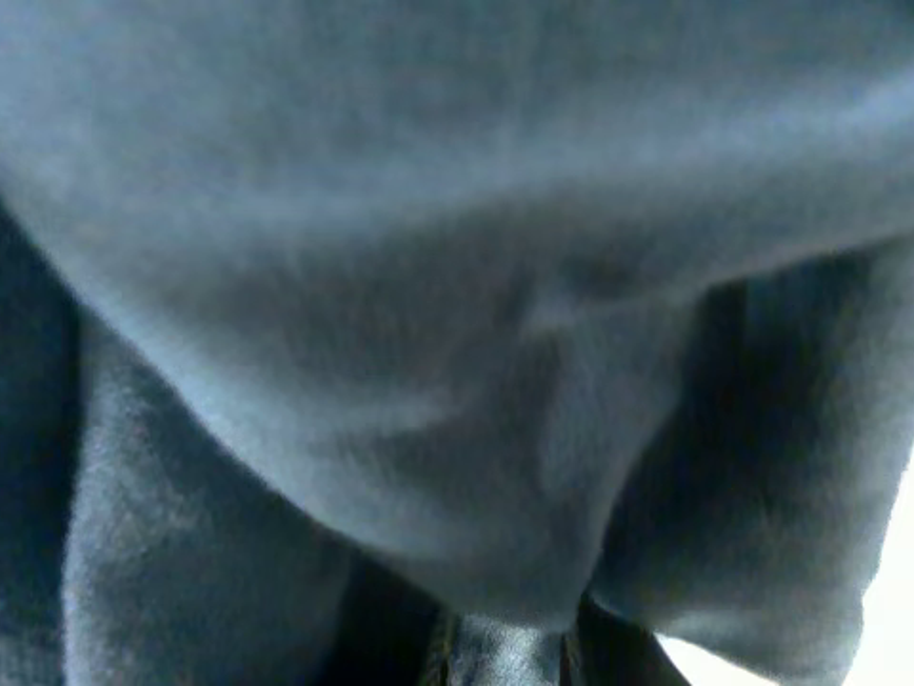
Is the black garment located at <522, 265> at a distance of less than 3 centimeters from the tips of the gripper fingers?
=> no
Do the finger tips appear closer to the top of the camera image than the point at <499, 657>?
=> yes
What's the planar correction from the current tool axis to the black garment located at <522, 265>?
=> right by 0.6 centimeters / up by 4.6 centimeters
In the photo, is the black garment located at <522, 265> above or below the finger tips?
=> above
